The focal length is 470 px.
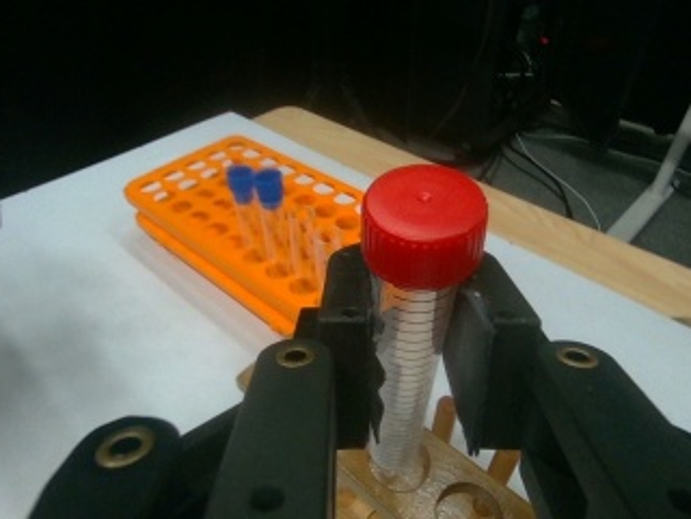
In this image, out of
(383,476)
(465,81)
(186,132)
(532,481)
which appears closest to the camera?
(532,481)

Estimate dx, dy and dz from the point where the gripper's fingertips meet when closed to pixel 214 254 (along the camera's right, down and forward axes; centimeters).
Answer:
(-10.2, -1.0, 21.3)

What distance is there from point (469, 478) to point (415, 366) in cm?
9.7

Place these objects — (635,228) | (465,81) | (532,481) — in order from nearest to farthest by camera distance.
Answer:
(532,481) → (635,228) → (465,81)

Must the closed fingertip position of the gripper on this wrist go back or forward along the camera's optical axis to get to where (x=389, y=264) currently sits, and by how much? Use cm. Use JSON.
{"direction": "back", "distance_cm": 3.9}

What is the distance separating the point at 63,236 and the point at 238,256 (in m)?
0.20

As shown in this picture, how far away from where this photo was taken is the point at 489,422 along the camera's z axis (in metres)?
0.08

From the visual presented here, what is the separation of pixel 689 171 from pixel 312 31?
141.7cm

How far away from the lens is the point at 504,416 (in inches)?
3.00

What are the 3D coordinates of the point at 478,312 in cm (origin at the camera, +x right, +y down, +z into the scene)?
(2.1, 0.9, 7.5)

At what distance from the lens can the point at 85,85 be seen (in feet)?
3.24

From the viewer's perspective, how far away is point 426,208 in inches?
2.81

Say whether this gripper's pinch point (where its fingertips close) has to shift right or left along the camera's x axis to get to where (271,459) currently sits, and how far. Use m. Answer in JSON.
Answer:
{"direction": "left", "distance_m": 0.021}

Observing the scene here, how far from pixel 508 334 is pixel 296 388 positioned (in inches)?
1.29

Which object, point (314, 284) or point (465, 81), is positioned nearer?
point (314, 284)

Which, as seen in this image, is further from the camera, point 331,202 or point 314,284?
point 331,202

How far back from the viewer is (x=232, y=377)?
303mm

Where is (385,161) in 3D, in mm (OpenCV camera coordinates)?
(47, -114, 545)

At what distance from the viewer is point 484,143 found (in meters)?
1.67

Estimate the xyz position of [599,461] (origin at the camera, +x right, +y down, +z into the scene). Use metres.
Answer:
(0.027, 0.022, 0.049)

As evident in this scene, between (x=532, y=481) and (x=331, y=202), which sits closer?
(x=532, y=481)

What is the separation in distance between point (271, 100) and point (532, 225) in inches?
50.64

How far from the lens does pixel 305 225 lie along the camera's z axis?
274 millimetres

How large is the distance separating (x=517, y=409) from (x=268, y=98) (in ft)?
5.24

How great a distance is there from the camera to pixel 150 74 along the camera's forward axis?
1124mm

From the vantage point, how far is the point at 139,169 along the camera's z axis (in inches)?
19.80

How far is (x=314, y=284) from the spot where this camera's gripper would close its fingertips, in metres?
0.19
